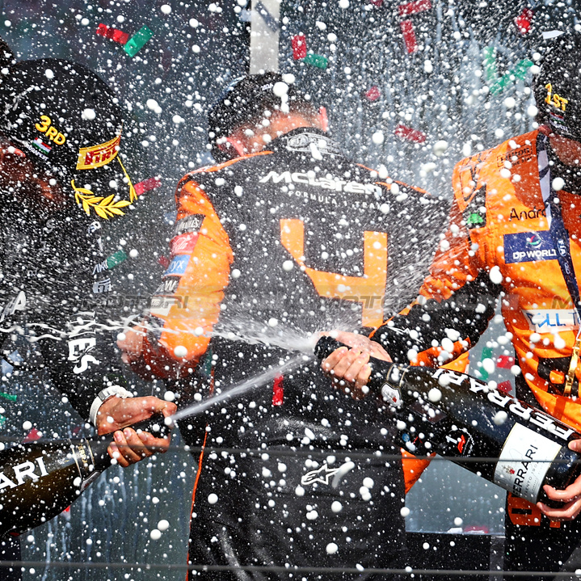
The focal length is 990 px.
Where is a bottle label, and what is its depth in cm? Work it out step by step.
Location: (524, 461)
Edges: (515, 494), (534, 431)
Size in the image = √((534 - 515)² + (494 - 431)²) = 66 px
Real size ≈ 9.1 cm
Distance = focal length × real size / size in the image = 990 × 9.1 / 66 = 136.5 cm
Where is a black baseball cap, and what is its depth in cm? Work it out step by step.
Location: (65, 128)
Edges: (11, 65), (128, 203)
Size in the image = √((128 - 11)² + (203 - 65)²) = 181 px
Real size ≈ 29.4 cm
Distance = focal length × real size / size in the image = 990 × 29.4 / 181 = 160.8 cm
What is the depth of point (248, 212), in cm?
155.5
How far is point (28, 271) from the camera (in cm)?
158.2
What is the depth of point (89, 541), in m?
1.602
